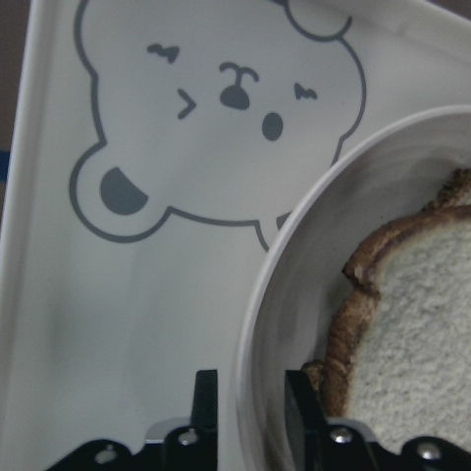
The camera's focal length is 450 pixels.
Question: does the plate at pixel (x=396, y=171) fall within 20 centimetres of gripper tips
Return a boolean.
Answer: true

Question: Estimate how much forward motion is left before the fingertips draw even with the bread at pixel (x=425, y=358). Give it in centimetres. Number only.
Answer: 0.6

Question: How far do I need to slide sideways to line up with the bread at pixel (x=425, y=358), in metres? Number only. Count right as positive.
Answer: 0.063

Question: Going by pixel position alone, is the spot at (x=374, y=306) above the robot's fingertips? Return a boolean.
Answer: true

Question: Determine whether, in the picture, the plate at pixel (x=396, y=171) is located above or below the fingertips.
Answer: above

